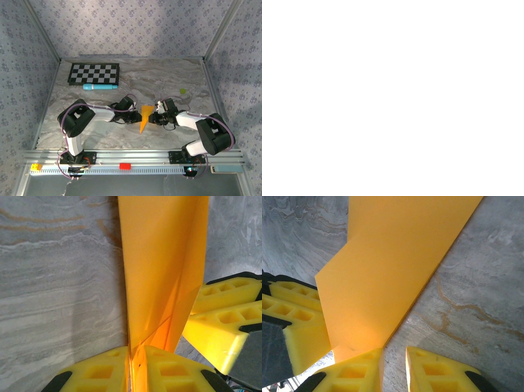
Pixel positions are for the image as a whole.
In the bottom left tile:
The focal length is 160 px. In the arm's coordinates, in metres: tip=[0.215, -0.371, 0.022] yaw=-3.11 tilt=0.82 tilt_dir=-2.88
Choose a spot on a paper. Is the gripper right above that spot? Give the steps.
Paper: pixel (163, 257)
Where the gripper would land: (129, 351)
Offset right in the image ≈ 0.030 m
Offset up in the image ≈ 0.054 m
Image right, in the arm's axes = (cos(yaw), sin(yaw)) = (cos(-3.11), sin(-3.11)) = (-1.000, -0.032)
Image up, in the arm's axes = (-sin(yaw), cos(yaw)) = (0.032, -1.000)
Move = offset right * image right + offset up * image up = 0.030 * (-1.000, -0.032) + 0.054 * (0.032, -1.000) = (-0.028, -0.055) m
New position = tip + move = (0.215, -0.371) + (-0.028, -0.055) = (0.187, -0.426) m
Length of the move = sqrt((-0.028)^2 + (-0.055)^2) = 0.062 m
Lined up (within 0.02 m)? 0.062 >= 0.02, so no
